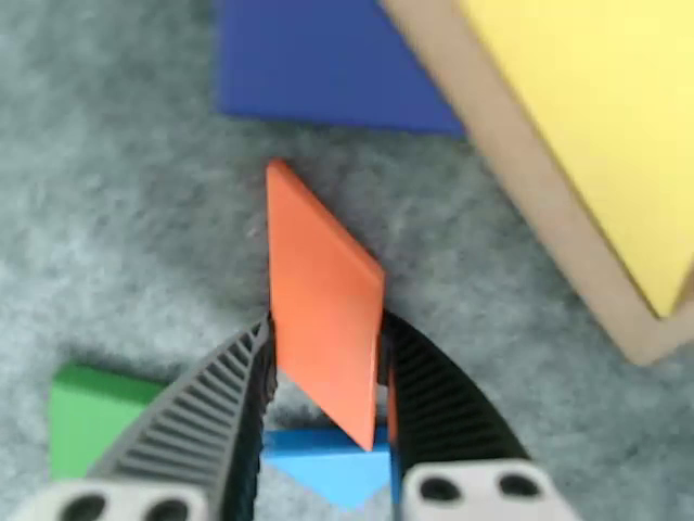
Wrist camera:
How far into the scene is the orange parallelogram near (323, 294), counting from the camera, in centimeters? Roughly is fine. 10 cm.
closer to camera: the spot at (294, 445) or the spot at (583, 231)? The spot at (583, 231).
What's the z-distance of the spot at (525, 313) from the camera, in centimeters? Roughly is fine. 12 cm.
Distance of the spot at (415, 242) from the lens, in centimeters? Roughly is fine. 11 cm.
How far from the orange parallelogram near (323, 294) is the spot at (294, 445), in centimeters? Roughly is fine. 5 cm.
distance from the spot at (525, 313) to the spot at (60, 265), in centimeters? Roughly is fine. 11 cm.
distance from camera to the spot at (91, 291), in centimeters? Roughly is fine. 12 cm.
